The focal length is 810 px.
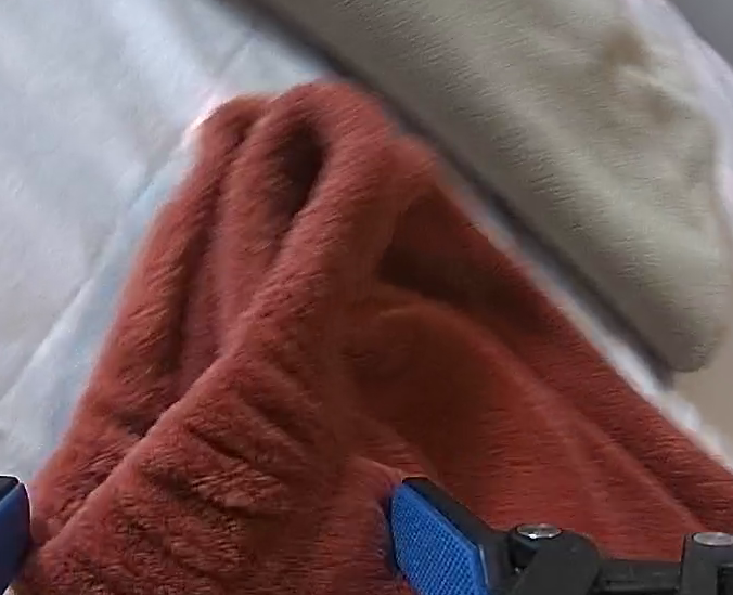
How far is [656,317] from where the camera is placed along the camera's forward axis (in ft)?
1.29

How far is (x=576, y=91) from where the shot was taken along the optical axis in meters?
0.40

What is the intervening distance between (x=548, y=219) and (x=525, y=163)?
0.03 metres

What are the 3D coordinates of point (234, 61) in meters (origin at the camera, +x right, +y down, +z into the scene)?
(-0.052, -0.097, 0.321)

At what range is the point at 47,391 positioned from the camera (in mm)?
192

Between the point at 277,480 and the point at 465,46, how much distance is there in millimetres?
277

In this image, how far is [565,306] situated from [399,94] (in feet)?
0.41

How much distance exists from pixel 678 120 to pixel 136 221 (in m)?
0.36

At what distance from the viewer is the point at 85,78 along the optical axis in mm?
262

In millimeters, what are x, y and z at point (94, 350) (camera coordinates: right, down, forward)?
(-72, 14, 207)

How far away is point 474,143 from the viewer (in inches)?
14.10

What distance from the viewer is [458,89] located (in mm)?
350

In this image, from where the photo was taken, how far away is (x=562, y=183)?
370 mm

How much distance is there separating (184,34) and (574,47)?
8.40 inches

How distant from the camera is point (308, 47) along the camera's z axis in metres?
0.36

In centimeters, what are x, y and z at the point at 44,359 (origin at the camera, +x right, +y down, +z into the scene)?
(-8.2, 1.6, 19.6)

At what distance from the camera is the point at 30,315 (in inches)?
7.87
